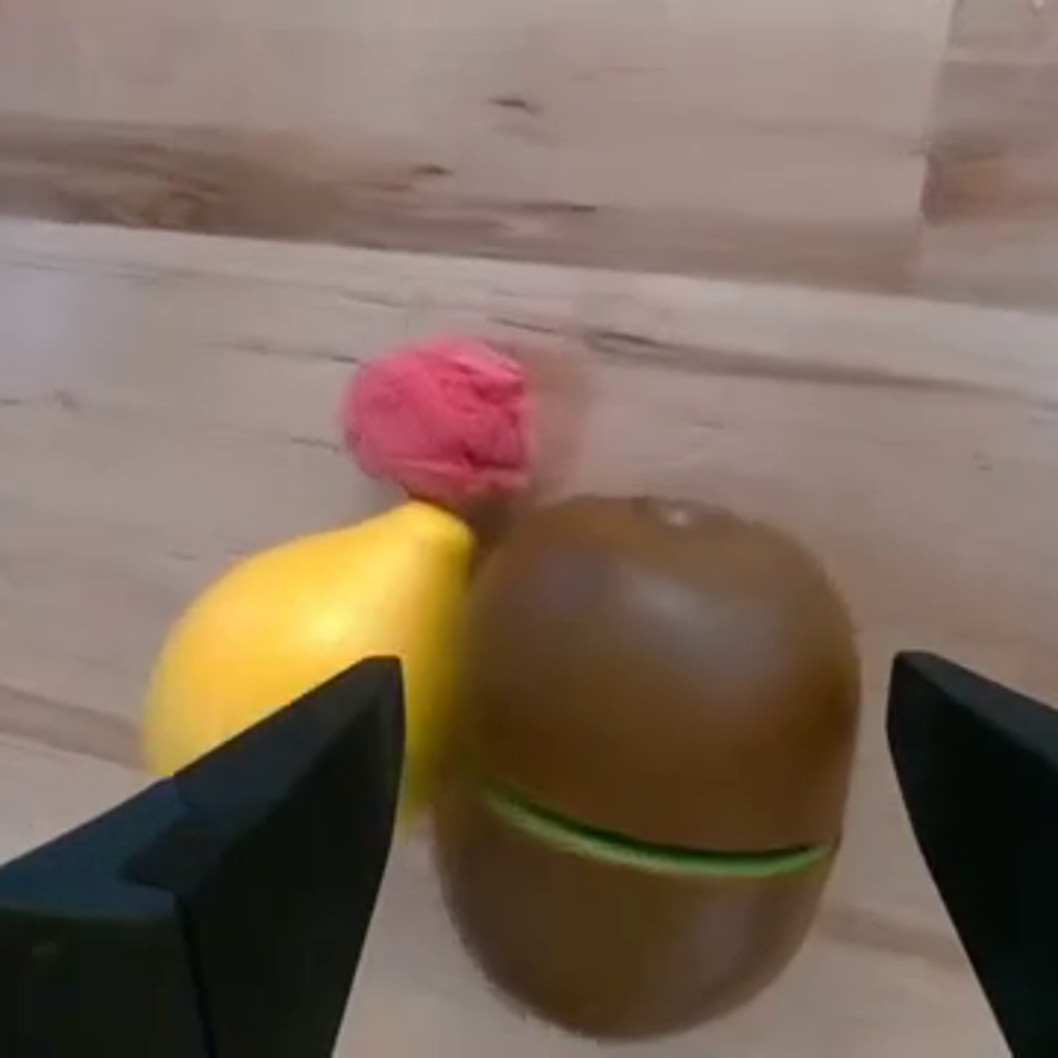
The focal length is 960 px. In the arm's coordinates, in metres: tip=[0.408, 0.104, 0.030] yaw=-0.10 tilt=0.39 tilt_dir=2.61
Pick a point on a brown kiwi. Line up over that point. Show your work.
Brown kiwi: at (645, 762)
Spot straight below the gripper: (656, 696)
Gap right in the picture ≈ 0.001 m
Gap up in the picture ≈ -0.004 m
Picture right, in the arm's axes = (cos(yaw), sin(yaw)) = (cos(-0.10), sin(-0.10)) = (0.995, -0.100)
Picture up, in the arm's axes = (-sin(yaw), cos(yaw)) = (0.100, 0.995)
Move = gap right * picture right + gap up * picture up = 0.001 * (0.995, -0.100) + (-0.004) * (0.100, 0.995) = (0.001, -0.004) m
New position = tip + move = (0.408, 0.104) + (0.001, -0.004) = (0.409, 0.100) m
Length of the move = sqrt(0.001^2 + (-0.004)^2) = 0.004 m
Lined up already (within 0.02 m)? 0.004 < 0.02, so yes
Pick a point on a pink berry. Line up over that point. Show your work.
Pink berry: at (439, 415)
Spot straight below the gripper: (656, 696)
Gap right in the picture ≈ -0.034 m
Gap up in the picture ≈ 0.030 m
Picture right, in the arm's axes = (cos(yaw), sin(yaw)) = (cos(-0.10), sin(-0.10)) = (0.995, -0.100)
Picture up, in the arm's axes = (-sin(yaw), cos(yaw)) = (0.100, 0.995)
Move = gap right * picture right + gap up * picture up = -0.034 * (0.995, -0.100) + 0.030 * (0.100, 0.995) = (-0.031, 0.033) m
New position = tip + move = (0.408, 0.104) + (-0.031, 0.033) = (0.377, 0.137) m
Length of the move = sqrt((-0.031)^2 + 0.033^2) = 0.045 m
Lined up already (within 0.02 m)? 0.045 >= 0.02, so no
